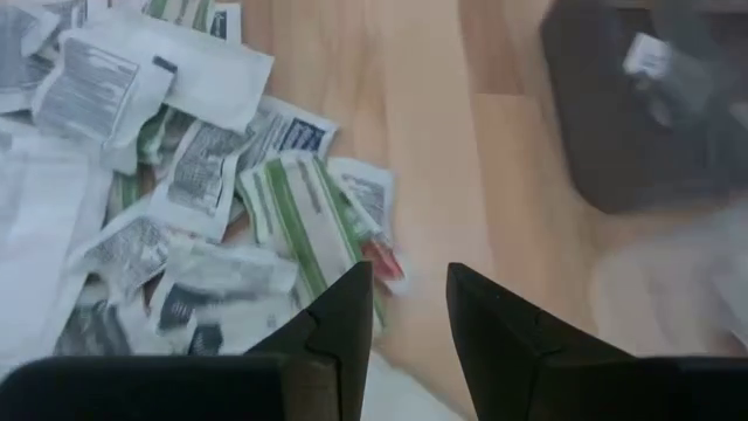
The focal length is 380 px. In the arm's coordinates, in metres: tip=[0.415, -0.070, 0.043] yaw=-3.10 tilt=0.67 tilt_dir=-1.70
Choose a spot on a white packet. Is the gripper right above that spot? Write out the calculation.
White packet: at (193, 197)
Spot straight below the gripper: (383, 291)
Offset right in the image ≈ -0.078 m
Offset up in the image ≈ 0.034 m
Image right, in the arm's axes = (cos(yaw), sin(yaw)) = (cos(-3.10), sin(-3.10)) = (-0.999, -0.042)
Image up, in the arm's axes = (-sin(yaw), cos(yaw)) = (0.042, -0.999)
Move = offset right * image right + offset up * image up = -0.078 * (-0.999, -0.042) + 0.034 * (0.042, -0.999) = (0.079, -0.031) m
Goal = tip + move = (0.415, -0.070) + (0.079, -0.031) = (0.494, -0.101) m
Distance to move = sqrt(0.079^2 + (-0.031)^2) = 0.085 m
Lined up (within 0.02 m)? 0.085 >= 0.02, so no
